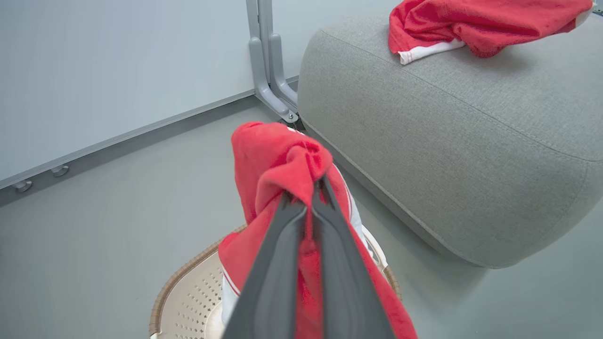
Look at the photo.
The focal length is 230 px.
<question>Tell me the distance from the camera to point [374, 169]. Report lengths in inches.</question>
<answer>18.5</answer>
<question>Along the optical axis, what's the offset from point [449, 108] to point [166, 24] (inches)?</question>
<answer>7.9</answer>
<question>What distance is point [91, 284] from the camera at (inches)?</question>
<answer>17.5</answer>
<question>Report the depth value at point [378, 110]. Report lengths in inches.</question>
<answer>16.0</answer>
<question>What's the depth to point [58, 197] (inches)?</question>
<answer>22.4</answer>
<question>Between point [374, 169] and point [449, 108], what's the distance (inches)?</question>
<answer>7.0</answer>
